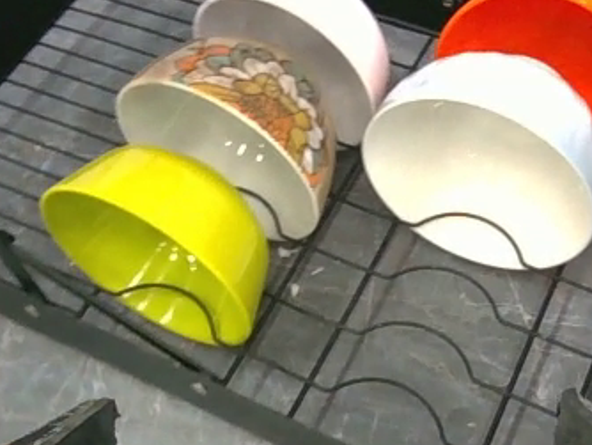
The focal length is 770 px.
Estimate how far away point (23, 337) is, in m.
0.422
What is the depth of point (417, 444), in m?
0.379
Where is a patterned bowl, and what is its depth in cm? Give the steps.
Pixel: (217, 105)
Edges: (153, 62), (330, 183)
Size in the image = sqrt((330 - 153)**2 + (183 - 62)**2) = 214 px
True size ~ 9.7 cm
Depth = focal length * true size / size in the image = 770 * 9.7 / 214 = 34.9 cm
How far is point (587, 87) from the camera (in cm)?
39.5
